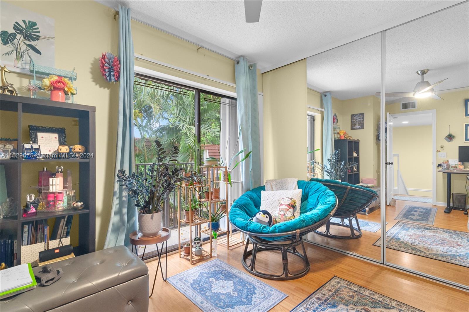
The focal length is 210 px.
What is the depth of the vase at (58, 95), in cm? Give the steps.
Edge pixels: (50, 95), (65, 95)
True span ≈ 10.8 cm
Span in the image = 65 − 50 = 15 px
Depth = focal length × true span / span in the image = 210 × 10.8 / 15 = 151.2 cm
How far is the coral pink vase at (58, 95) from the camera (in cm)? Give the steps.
Edge pixels: (50, 95), (65, 95)
True span ≈ 10.8 cm
Span in the image = 65 − 50 = 15 px
Depth = focal length × true span / span in the image = 210 × 10.8 / 15 = 151.2 cm
